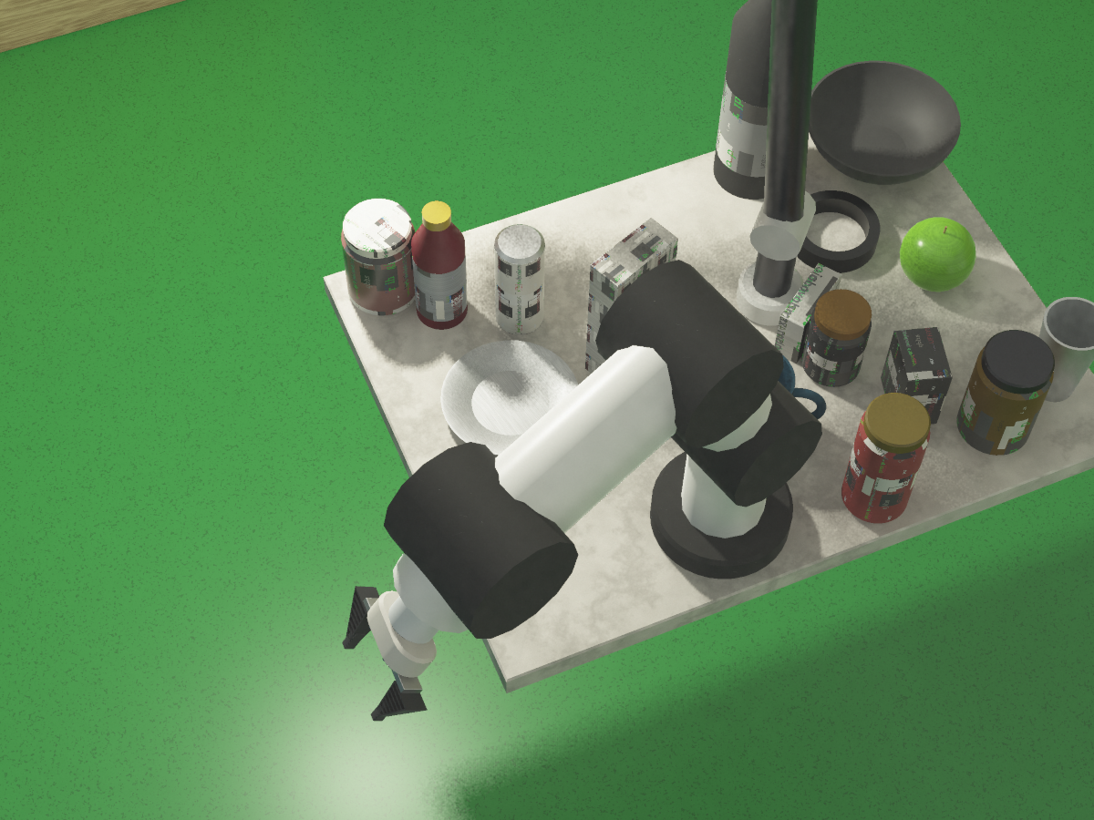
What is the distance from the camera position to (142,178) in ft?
10.354

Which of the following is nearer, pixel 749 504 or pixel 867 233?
pixel 749 504

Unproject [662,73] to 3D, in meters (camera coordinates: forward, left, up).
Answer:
(3.303, -0.204, 0.595)

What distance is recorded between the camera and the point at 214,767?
257.8cm

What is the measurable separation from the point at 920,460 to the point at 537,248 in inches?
17.65

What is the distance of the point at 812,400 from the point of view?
192.9 cm

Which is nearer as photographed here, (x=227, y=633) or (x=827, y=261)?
(x=827, y=261)

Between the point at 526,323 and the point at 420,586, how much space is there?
57.0cm

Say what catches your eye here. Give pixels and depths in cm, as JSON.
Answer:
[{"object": "jar", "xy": [378, 256], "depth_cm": 197.0}]

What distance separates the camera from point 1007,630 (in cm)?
271.0

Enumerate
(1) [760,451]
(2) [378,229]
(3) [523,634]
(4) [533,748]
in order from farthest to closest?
(4) [533,748] → (2) [378,229] → (3) [523,634] → (1) [760,451]

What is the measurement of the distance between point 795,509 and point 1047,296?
1276mm

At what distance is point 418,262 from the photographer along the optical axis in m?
1.964

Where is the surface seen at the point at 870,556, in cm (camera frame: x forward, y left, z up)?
(277.4, -47.9, -21.7)

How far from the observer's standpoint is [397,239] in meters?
1.972

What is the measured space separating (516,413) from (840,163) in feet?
1.571

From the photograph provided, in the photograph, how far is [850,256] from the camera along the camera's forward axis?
2.083 metres

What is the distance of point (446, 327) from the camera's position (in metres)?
2.048
